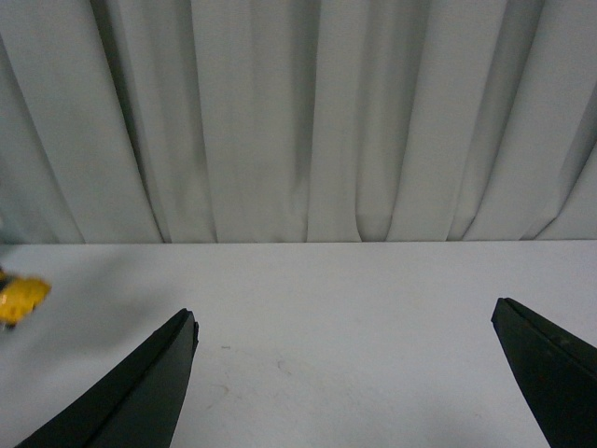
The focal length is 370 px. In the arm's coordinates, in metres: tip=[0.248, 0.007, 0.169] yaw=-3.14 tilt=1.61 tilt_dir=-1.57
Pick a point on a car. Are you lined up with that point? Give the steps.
Car: pixel (17, 305)
Spot straight below the gripper: below the image
Offset right in the image ≈ -0.222 m
Offset up in the image ≈ 0.137 m
Image right, in the arm's axes = (cos(yaw), sin(yaw)) = (cos(-3.14), sin(-3.14)) = (-1.000, -0.002)
Image up, in the arm's axes = (-sin(yaw), cos(yaw)) = (0.002, -1.000)
Move = offset right * image right + offset up * image up = -0.222 * (-1.000, -0.002) + 0.137 * (0.002, -1.000) = (0.222, -0.137) m
Target = tip + move = (0.248, 0.007) + (0.222, -0.137) = (0.470, -0.130) m
Length of the move = sqrt(0.222^2 + (-0.137)^2) = 0.261 m
Lined up (within 0.02 m)? 0.261 >= 0.02, so no
